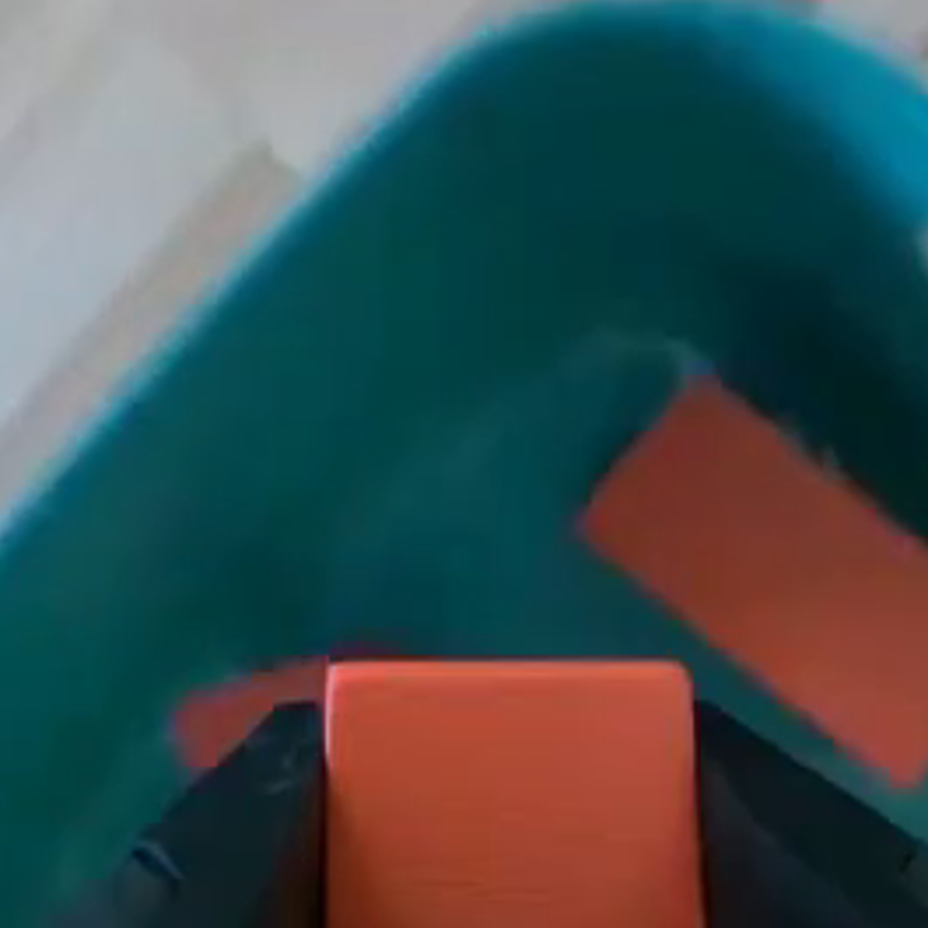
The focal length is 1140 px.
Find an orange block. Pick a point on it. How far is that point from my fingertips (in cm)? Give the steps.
Where the fingertips would meet: at (498, 766), depth ~ 11.0 cm
Orange block: at (817, 593), depth ~ 16.0 cm
Ahead = object depth - fingertip depth = 16.0 - 11.0 = 5.0 cm
Right of the fingertips ~ 5.0 cm
Down from the fingertips ~ -1.5 cm
Total distance = sqrt(ahead**2 + right**2 + down**2) = sqrt(5.0**2 + 5.0**2 + (-1.5)**2) = 7.2 cm
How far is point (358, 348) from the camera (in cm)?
15.9
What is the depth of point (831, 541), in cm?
15.9
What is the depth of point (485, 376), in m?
0.189
